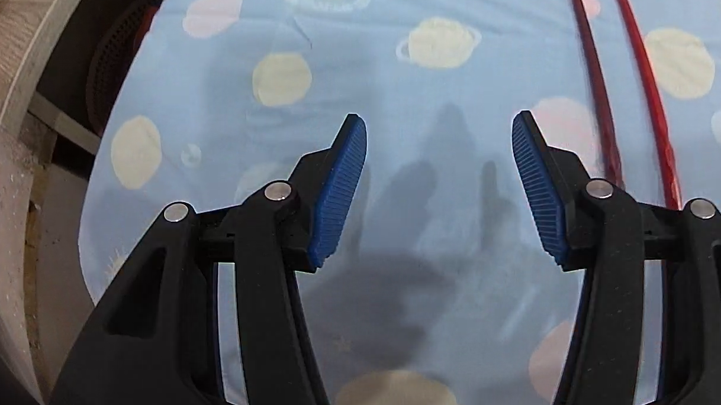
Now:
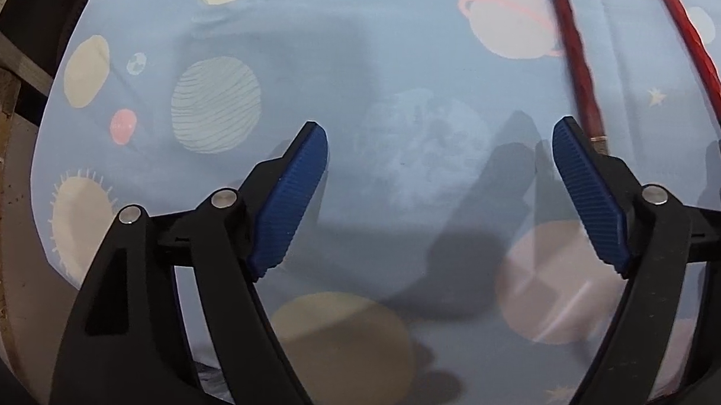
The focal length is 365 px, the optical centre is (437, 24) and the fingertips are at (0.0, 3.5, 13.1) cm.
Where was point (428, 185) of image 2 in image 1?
[479, 292]
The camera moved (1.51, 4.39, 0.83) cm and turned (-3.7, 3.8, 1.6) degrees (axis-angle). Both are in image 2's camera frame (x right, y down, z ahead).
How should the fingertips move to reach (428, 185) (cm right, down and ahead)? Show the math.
Same point in image 1: (479, 292)
Lens distortion: too large to triangulate
Estimated depth ≈ 11.9 cm
Right of the camera ≈ -0.3 cm
Down from the camera ≈ 5.6 cm
Offset = (right, down, depth) - fingertips = (-0.3, 5.6, 11.9) - (0.0, 3.5, 13.1) = (-0.3, 2.1, -1.2) cm
Would closing now pinch that exact spot? maybe
